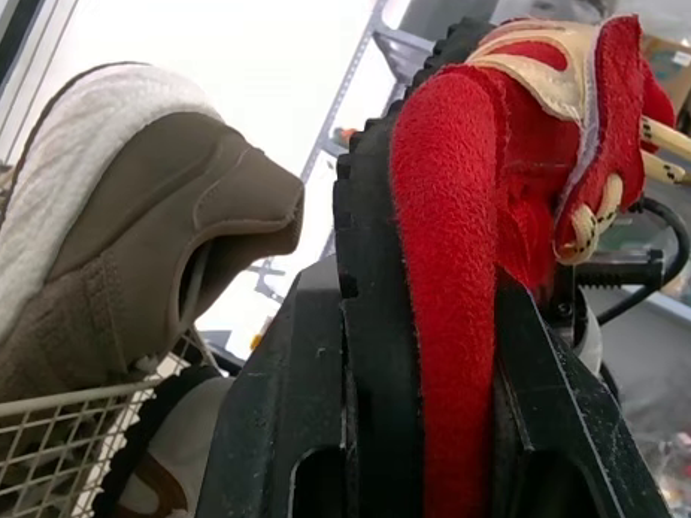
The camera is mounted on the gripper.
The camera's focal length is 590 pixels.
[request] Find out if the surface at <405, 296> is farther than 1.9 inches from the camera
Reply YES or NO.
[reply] YES
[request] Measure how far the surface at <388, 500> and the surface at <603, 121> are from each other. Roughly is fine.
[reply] 3 inches
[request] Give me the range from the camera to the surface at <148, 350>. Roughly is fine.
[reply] 12 inches
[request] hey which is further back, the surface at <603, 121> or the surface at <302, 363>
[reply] the surface at <603, 121>
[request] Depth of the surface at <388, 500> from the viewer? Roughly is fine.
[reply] 3 inches
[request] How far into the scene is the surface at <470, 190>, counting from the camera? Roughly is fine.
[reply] 3 inches
